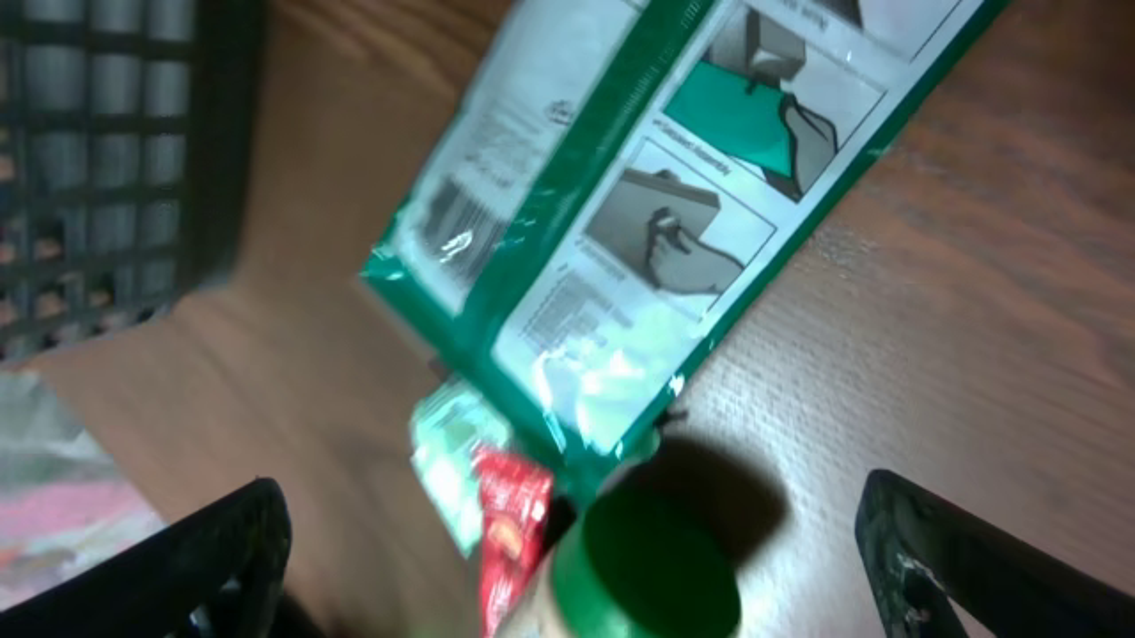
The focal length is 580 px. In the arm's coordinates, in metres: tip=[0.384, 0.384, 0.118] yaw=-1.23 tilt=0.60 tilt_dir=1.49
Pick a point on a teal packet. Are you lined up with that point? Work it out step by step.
Teal packet: at (671, 126)
Where the gripper would land, going straight down: (759, 353)
Error right in the image ≈ -0.027 m
Error up in the image ≈ 0.076 m
Image right, in the arm's axes = (cos(yaw), sin(yaw)) = (cos(-1.23), sin(-1.23)) = (0.334, -0.942)
Image up, in the arm's axes = (-sin(yaw), cos(yaw)) = (0.942, 0.334)
Move = error right · image right + error up · image up = -0.027 · (0.334, -0.942) + 0.076 · (0.942, 0.334) = (0.063, 0.051) m
New position = tip + move = (0.384, 0.384) + (0.063, 0.051) = (0.447, 0.435) m
Distance to move = √(0.063² + 0.051²) = 0.081 m
Lined up (within 0.02 m)? 0.081 ≥ 0.02, so no
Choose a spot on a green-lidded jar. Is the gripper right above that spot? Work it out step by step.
Green-lidded jar: at (632, 582)
Where the gripper would land, going straight down: (759, 353)
Error right in the image ≈ -0.024 m
Error up in the image ≈ -0.071 m
Image right, in the arm's axes = (cos(yaw), sin(yaw)) = (cos(-1.23), sin(-1.23)) = (0.334, -0.942)
Image up, in the arm's axes = (-sin(yaw), cos(yaw)) = (0.942, 0.334)
Move = error right · image right + error up · image up = -0.024 · (0.334, -0.942) + (-0.071) · (0.942, 0.334) = (-0.075, -0.001) m
New position = tip + move = (0.384, 0.384) + (-0.075, -0.001) = (0.309, 0.383) m
Distance to move = √((-0.075)² + (-0.001)²) = 0.075 m
Lined up (within 0.02 m)? 0.075 ≥ 0.02, so no
